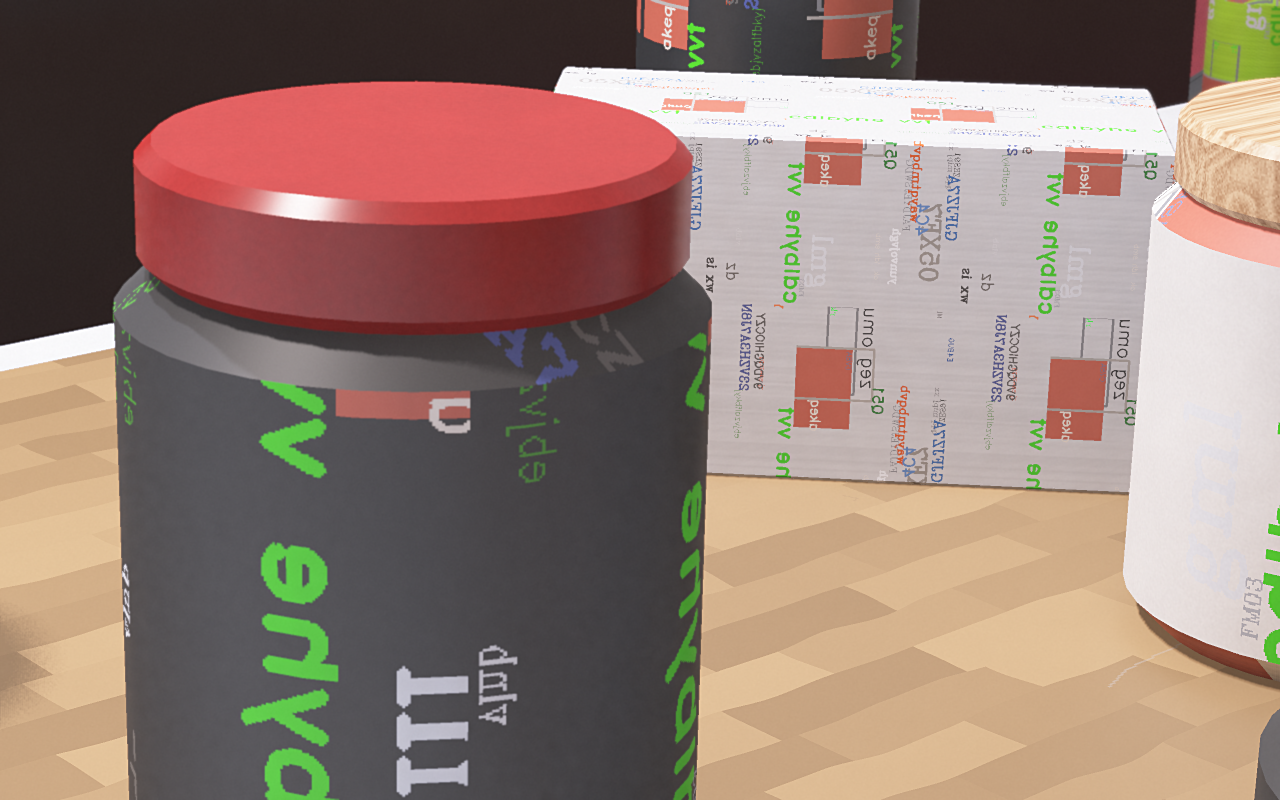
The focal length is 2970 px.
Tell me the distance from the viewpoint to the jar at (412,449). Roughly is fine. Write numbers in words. Three hundred twenty-three millimetres
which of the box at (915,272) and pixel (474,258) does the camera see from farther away The box at (915,272)
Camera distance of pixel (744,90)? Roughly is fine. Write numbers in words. Six hundred seventy millimetres
